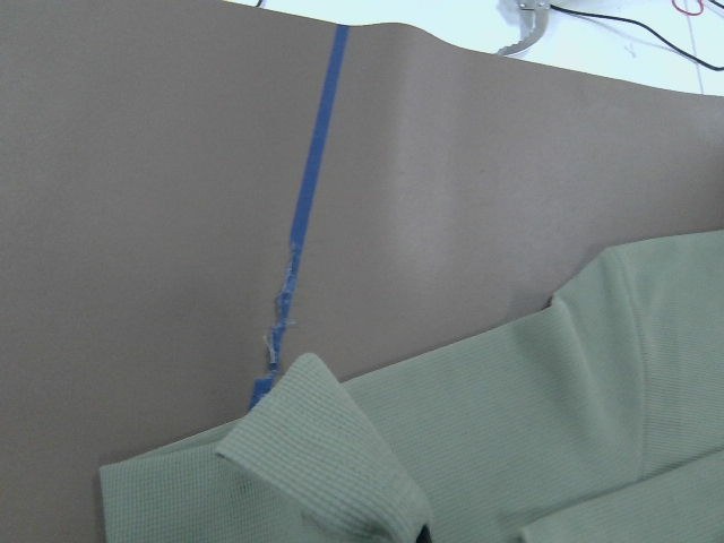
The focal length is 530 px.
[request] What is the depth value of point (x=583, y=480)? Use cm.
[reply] About 30.3 cm from the camera.
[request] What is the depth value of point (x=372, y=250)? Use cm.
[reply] About 34.5 cm from the camera.
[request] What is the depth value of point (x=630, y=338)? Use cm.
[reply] About 34.2 cm from the camera.
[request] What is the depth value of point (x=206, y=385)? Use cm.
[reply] About 29.8 cm from the camera.
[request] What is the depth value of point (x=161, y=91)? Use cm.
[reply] About 37.4 cm from the camera.
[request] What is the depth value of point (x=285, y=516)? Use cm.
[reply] About 27.5 cm from the camera.
